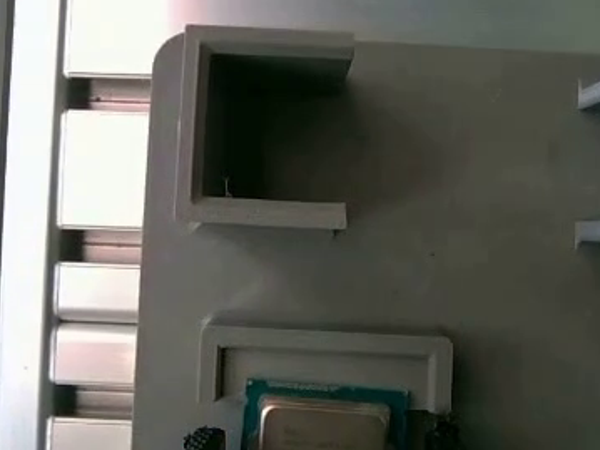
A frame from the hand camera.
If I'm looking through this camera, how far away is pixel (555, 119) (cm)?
17 cm
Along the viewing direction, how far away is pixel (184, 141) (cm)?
13 cm
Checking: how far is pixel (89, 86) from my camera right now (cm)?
18 cm
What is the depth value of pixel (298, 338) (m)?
0.16 m
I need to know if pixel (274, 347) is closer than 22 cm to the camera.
yes
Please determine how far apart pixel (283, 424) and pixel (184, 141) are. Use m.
0.07 m
